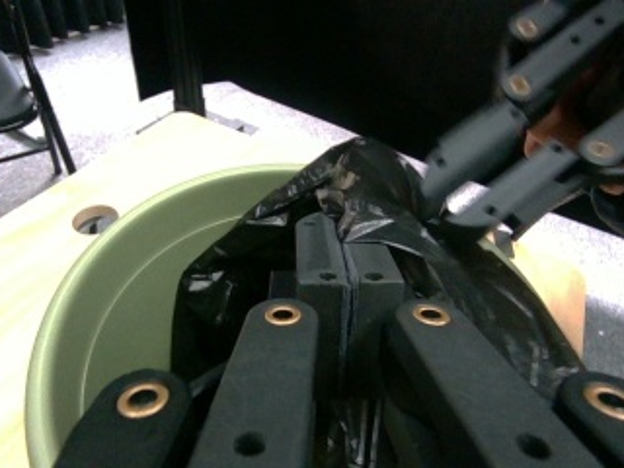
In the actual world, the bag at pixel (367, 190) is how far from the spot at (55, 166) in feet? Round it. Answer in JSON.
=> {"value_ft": 5}
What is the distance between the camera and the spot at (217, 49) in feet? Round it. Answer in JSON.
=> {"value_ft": 5}
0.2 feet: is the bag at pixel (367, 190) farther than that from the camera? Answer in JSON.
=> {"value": true}
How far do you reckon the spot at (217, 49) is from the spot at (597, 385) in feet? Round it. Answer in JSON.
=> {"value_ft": 6}
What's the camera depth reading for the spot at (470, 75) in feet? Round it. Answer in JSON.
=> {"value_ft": 4}
